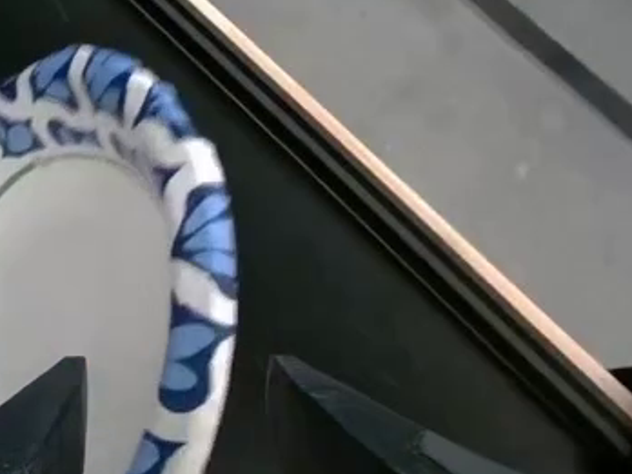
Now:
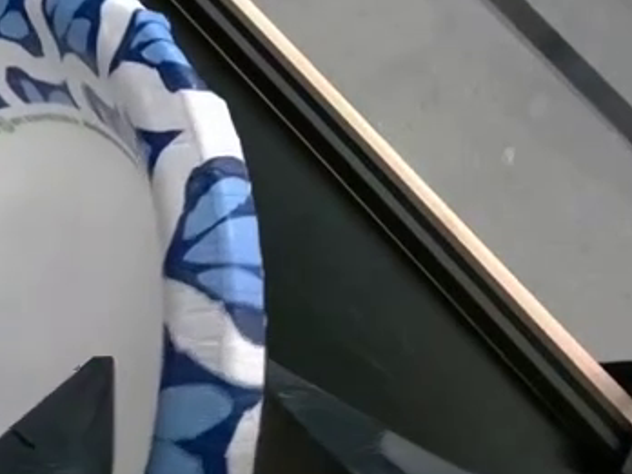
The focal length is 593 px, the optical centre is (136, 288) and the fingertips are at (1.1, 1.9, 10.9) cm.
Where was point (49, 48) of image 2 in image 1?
[85, 107]
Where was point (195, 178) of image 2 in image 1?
[191, 197]
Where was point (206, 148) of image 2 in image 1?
[198, 176]
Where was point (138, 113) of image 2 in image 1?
[154, 153]
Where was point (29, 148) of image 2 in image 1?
[60, 179]
